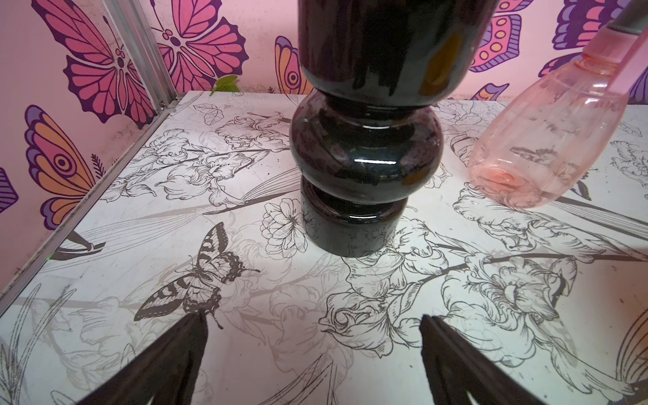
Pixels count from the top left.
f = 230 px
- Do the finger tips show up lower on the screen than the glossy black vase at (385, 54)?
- Yes.
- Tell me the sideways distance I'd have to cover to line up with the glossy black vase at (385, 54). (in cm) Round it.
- Probably 3 centimeters to the right.
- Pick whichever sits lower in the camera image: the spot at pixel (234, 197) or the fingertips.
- In the camera image, the fingertips appear lower than the spot at pixel (234, 197).
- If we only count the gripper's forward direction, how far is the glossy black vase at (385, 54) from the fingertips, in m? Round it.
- Around 0.04 meters forward.
